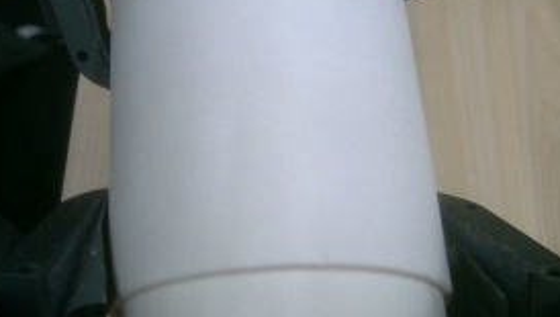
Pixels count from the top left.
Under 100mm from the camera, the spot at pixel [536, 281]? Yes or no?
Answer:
yes
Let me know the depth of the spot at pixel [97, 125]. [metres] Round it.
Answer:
approx. 0.19m
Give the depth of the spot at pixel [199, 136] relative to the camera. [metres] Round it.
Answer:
approx. 0.07m
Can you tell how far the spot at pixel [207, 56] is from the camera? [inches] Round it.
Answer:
approx. 3in
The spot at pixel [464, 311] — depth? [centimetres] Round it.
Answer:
approx. 8cm
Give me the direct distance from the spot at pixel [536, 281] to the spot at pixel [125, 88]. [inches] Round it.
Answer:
approx. 3in
